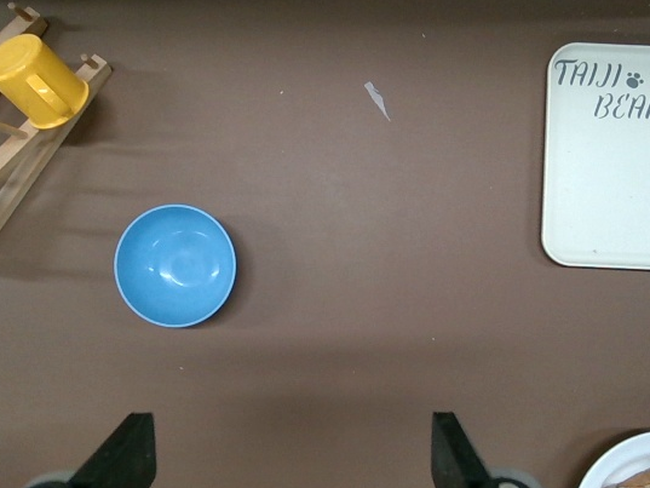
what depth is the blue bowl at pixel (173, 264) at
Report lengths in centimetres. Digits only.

55

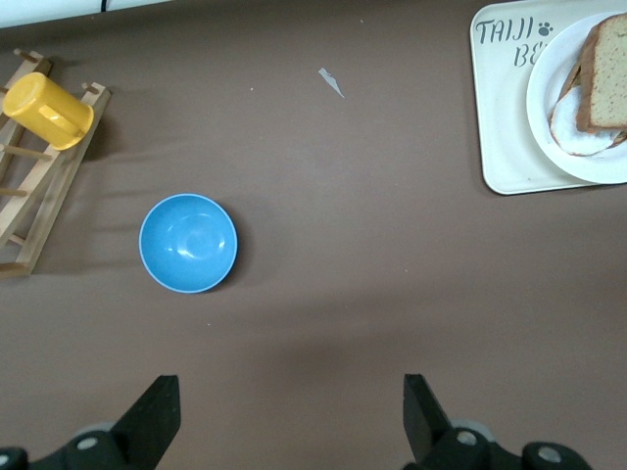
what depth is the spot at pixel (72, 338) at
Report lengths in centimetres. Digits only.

58

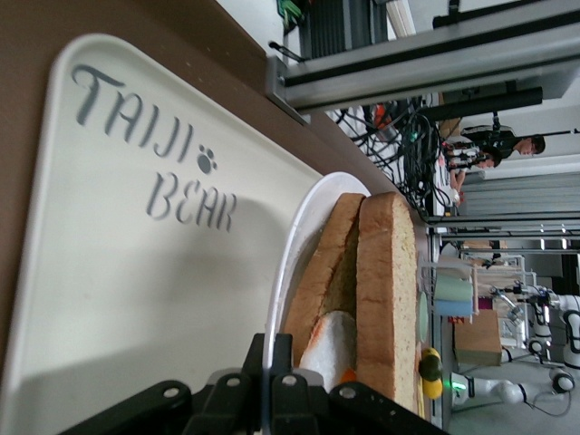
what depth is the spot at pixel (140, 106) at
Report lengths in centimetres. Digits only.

20

